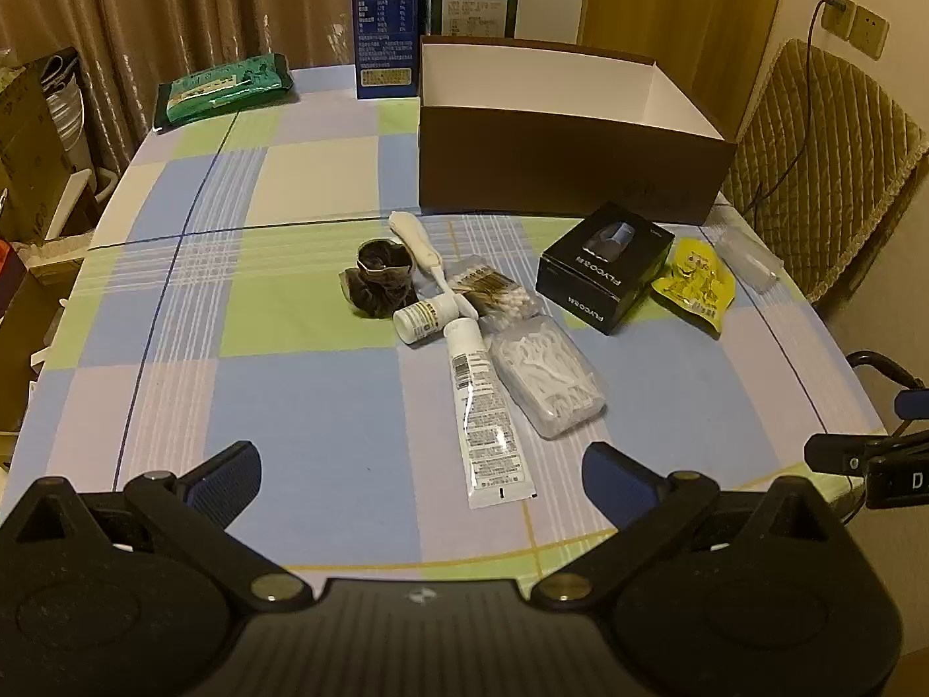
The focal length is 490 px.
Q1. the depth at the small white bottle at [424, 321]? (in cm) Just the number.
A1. 38.1

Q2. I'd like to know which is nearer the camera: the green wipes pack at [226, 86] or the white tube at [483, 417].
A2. white tube

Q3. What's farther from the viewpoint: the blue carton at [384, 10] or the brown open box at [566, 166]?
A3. blue carton

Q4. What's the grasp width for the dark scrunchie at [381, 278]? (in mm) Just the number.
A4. 57

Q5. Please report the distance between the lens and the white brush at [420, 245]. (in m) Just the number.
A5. 0.448

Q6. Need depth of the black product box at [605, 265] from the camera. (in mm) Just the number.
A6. 394

